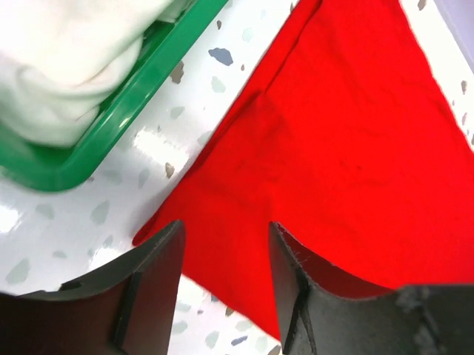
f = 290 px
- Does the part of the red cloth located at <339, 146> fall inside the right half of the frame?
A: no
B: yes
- B
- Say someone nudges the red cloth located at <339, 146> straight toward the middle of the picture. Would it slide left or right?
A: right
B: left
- B
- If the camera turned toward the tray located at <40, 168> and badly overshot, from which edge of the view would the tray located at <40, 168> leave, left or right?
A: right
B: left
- A
